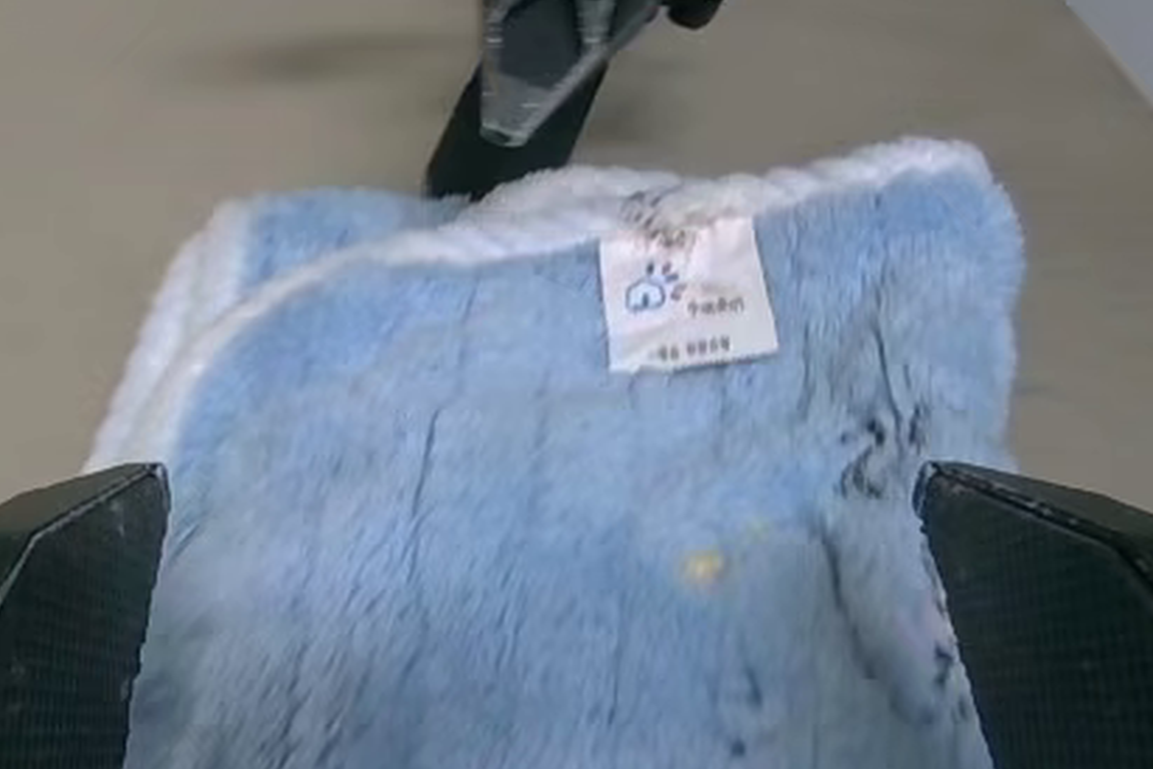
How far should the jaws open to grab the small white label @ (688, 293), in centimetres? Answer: 2.2
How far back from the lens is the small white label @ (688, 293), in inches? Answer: 5.9
